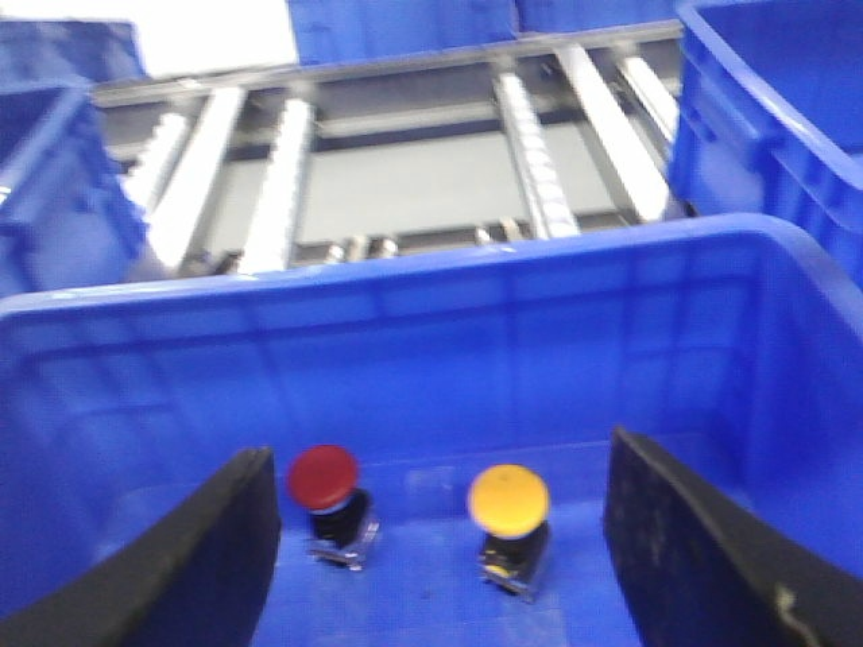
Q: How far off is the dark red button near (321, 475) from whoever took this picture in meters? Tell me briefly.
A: That's 0.36 m.
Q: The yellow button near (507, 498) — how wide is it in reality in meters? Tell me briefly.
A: 0.04 m or so.
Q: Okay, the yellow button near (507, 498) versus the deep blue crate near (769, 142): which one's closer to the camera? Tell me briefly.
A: The yellow button is nearer the lens.
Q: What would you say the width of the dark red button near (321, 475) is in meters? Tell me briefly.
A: Something like 0.04 m.
